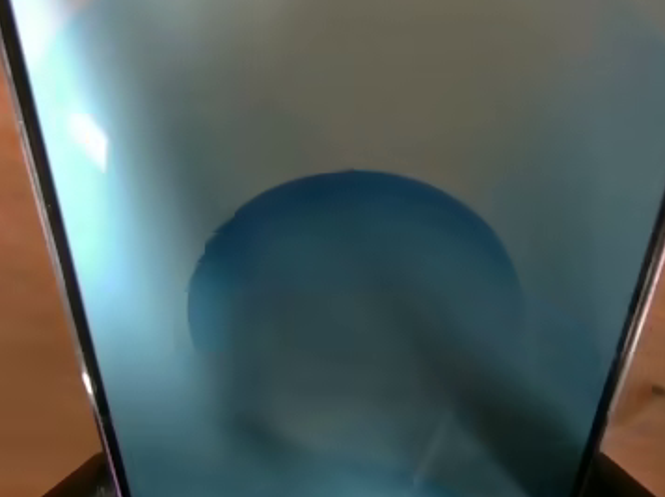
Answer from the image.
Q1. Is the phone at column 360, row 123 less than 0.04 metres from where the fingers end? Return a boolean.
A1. false

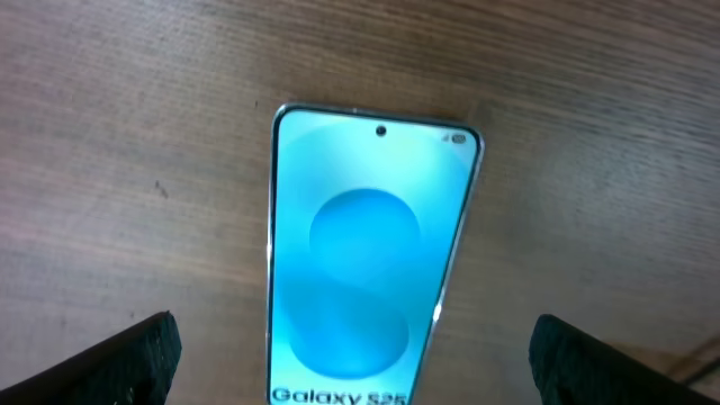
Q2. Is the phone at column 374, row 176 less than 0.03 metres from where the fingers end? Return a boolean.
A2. false

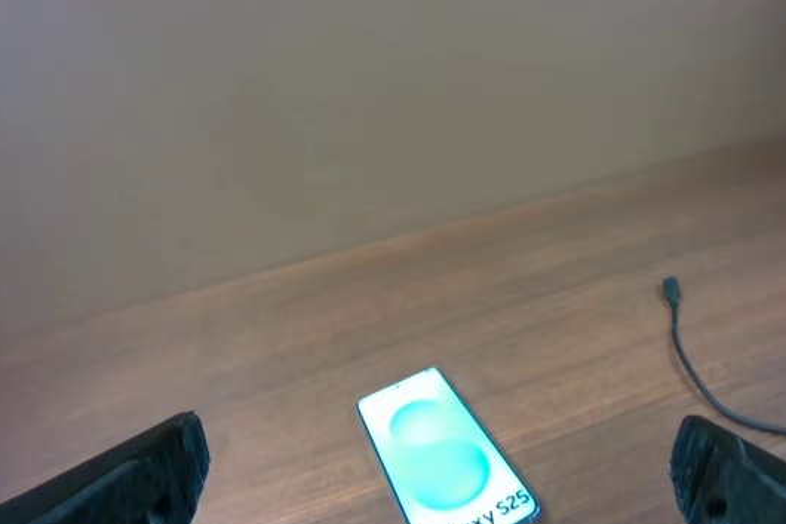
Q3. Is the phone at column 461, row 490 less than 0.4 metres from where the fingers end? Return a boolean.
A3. true

